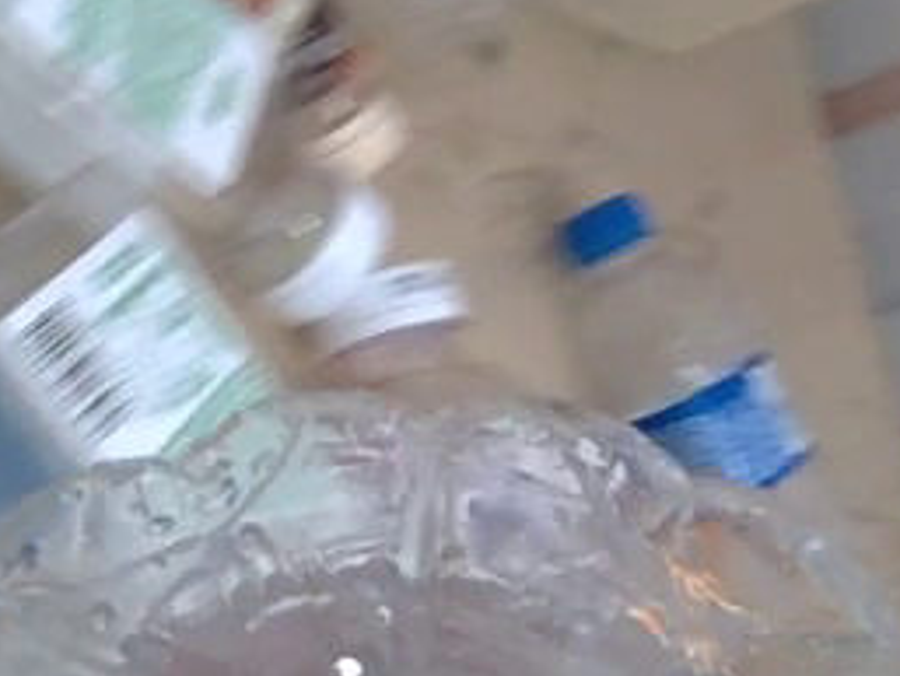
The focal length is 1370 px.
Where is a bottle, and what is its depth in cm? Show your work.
Location: (677, 366)
Endpoints: (561, 239), (779, 485)
Size in the image = sqrt((779 - 561)^2 + (485 - 239)^2) = 329 px
Real size: about 11.5 cm
Depth = focal length * real size / size in the image = 1370 * 11.5 / 329 = 47.9 cm
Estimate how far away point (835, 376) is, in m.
0.665
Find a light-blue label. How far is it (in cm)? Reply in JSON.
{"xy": [730, 429], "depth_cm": 46.5}
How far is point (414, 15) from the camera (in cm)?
43.4
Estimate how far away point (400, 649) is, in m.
0.071
